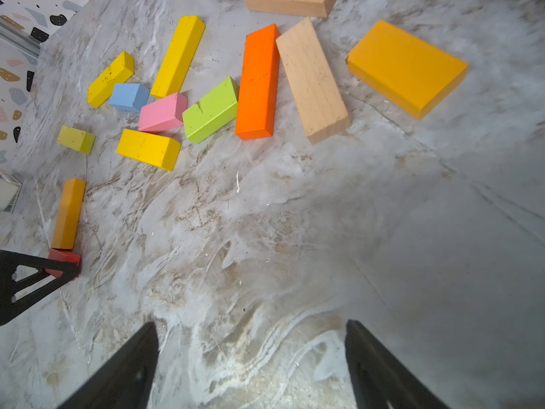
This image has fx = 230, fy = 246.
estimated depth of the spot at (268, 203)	0.178 metres
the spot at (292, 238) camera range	0.166 metres
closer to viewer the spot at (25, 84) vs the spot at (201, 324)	the spot at (201, 324)
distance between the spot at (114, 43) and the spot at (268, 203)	0.389 metres
